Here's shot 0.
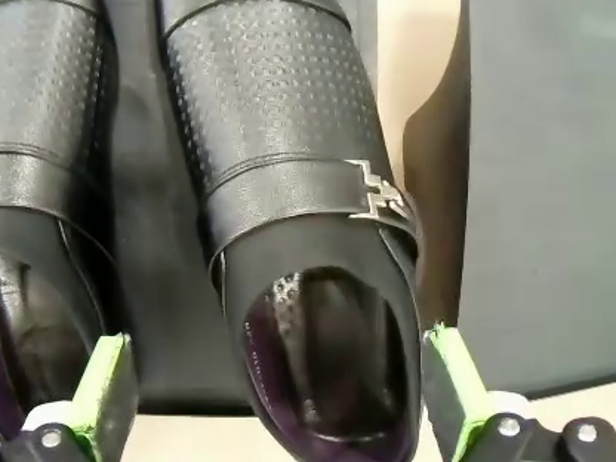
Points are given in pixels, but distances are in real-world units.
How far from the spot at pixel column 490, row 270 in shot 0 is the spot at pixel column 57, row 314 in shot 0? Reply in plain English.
It comes to 22.6 cm.
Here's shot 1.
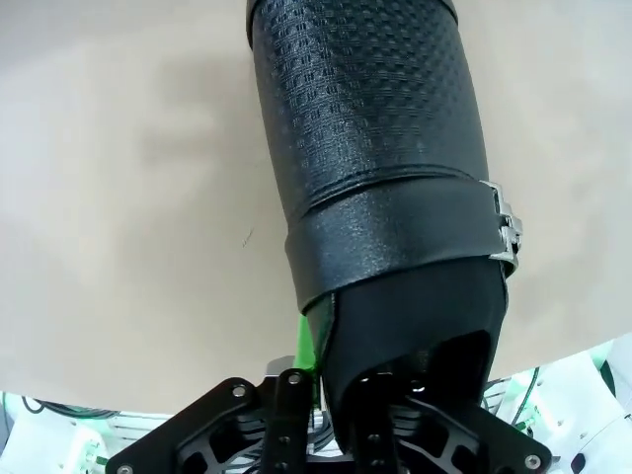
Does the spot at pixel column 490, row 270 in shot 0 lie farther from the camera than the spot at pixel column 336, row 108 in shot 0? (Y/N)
Y
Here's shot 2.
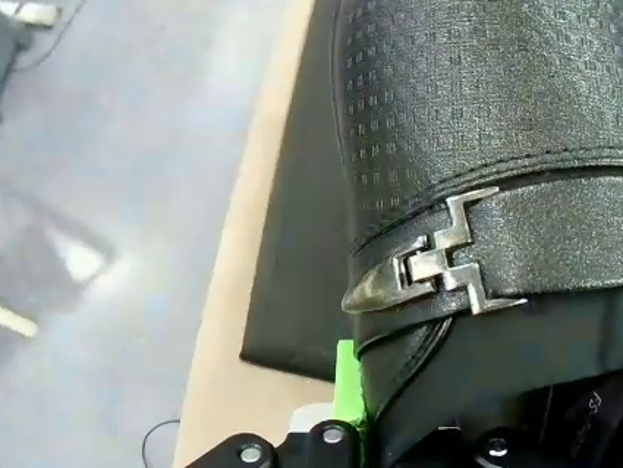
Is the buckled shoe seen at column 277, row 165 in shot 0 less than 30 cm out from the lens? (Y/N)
Y
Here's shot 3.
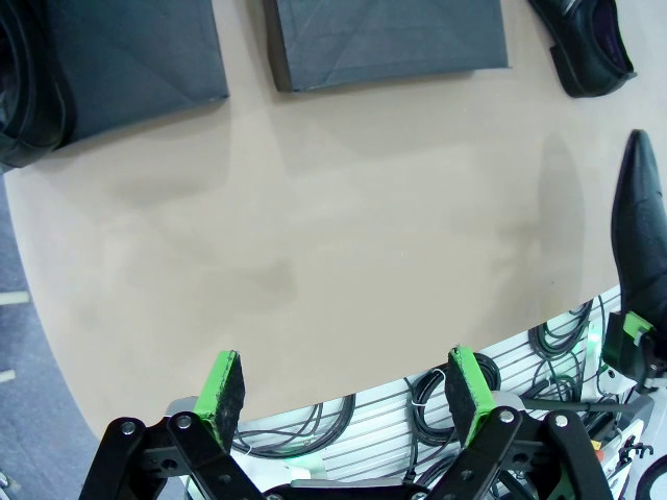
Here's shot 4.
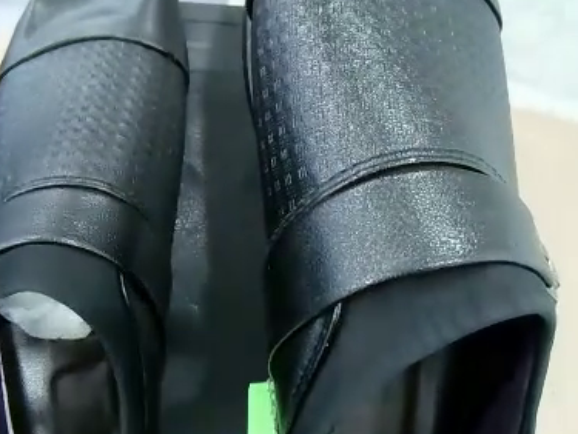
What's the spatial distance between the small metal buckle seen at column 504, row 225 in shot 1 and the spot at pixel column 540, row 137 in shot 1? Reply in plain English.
The distance is about 10.9 cm.
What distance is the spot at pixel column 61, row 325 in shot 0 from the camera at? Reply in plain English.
I'd estimate 23.3 cm.
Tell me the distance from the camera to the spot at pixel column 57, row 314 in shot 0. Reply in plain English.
Depth: 23.3 cm.
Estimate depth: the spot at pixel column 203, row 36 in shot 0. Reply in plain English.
That's 19.5 cm.
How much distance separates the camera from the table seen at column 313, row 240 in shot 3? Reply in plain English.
That's 35.8 cm.
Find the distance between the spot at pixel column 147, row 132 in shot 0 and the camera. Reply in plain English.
Depth: 24.7 cm.
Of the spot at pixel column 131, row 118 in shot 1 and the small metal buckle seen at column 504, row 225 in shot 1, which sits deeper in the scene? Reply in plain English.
I'd go with the spot at pixel column 131, row 118 in shot 1.
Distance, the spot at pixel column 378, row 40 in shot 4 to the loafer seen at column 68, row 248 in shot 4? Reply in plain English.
The distance is about 10.2 cm.
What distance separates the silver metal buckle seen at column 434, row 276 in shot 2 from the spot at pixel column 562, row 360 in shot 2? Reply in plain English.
Straight line: 2.6 cm.
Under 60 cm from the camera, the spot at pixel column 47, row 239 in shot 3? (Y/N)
Y
